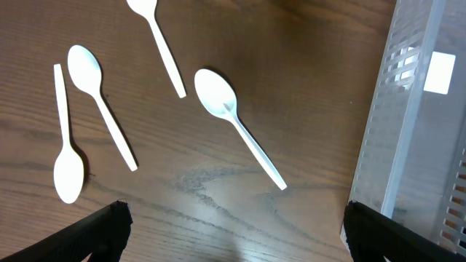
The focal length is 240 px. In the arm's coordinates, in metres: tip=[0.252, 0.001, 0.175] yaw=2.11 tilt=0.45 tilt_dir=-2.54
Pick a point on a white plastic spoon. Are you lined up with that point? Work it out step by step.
White plastic spoon: pixel (68, 168)
Spot straight below the gripper: (238, 158)
Offset right in the image ≈ -0.204 m
Offset up in the image ≈ -0.016 m
Image right, in the arm's axes = (cos(yaw), sin(yaw)) = (cos(2.11), sin(2.11)) = (-0.513, 0.858)
Image up, in the arm's axes = (-sin(yaw), cos(yaw)) = (-0.858, -0.513)
Move = offset right × image right + offset up × image up = -0.204 × (-0.513, 0.858) + (-0.016) × (-0.858, -0.513) = (0.118, -0.167) m
Target = tip + move = (0.252, 0.001) + (0.118, -0.167) = (0.370, -0.166) m
Distance to move = √(0.118² + (-0.167)²) = 0.204 m
Lined up (within 0.02 m)? 0.204 ≥ 0.02, so no
